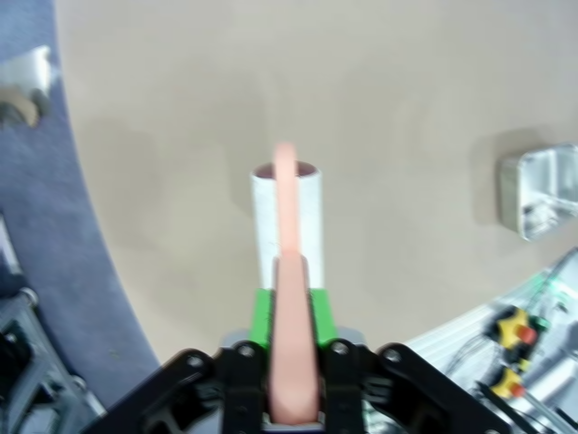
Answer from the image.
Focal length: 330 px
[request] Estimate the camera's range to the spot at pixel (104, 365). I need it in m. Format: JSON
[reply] {"estimate_m": 1.18}
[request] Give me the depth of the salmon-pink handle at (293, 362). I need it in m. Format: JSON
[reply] {"estimate_m": 0.10}
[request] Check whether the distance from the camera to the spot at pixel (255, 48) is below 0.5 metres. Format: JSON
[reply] {"estimate": true}
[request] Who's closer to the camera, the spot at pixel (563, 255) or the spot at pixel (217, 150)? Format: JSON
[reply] {"estimate": "spot at pixel (217, 150)"}
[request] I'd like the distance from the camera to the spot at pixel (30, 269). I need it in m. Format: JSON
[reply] {"estimate_m": 1.03}
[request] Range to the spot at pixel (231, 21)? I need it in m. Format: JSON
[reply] {"estimate_m": 0.31}
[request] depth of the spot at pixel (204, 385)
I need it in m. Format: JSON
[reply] {"estimate_m": 0.09}
